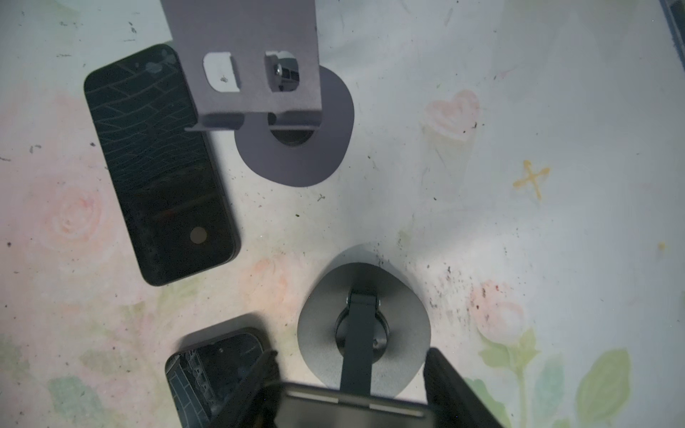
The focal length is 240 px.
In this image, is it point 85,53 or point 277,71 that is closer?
point 277,71

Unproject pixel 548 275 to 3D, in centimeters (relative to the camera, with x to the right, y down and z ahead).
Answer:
(13.8, 3.3, 16.6)

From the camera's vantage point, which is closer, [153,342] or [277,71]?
[277,71]

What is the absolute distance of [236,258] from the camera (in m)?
0.173

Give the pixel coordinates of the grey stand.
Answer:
(400, 314)

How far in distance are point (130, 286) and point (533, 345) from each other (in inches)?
11.41

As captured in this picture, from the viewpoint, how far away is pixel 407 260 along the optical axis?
0.554 ft

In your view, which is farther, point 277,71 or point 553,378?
point 553,378

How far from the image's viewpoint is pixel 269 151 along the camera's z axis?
0.172 m

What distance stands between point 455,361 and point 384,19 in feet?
0.751

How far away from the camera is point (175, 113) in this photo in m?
0.167

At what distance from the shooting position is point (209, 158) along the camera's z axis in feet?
0.544

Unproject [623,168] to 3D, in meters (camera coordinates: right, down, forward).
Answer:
(0.187, -0.036, 0.164)

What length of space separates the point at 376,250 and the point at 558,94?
0.161m

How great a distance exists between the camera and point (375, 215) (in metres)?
0.170

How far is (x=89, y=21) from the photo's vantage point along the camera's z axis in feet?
0.581

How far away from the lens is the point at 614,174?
0.540 ft

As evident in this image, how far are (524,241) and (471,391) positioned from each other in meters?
0.132
